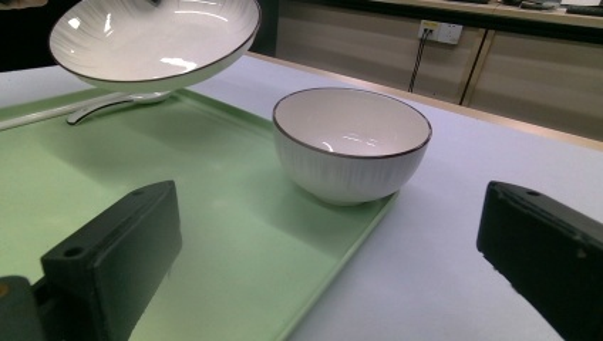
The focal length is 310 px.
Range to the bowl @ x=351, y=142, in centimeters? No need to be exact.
28
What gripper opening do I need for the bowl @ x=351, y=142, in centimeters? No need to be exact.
10
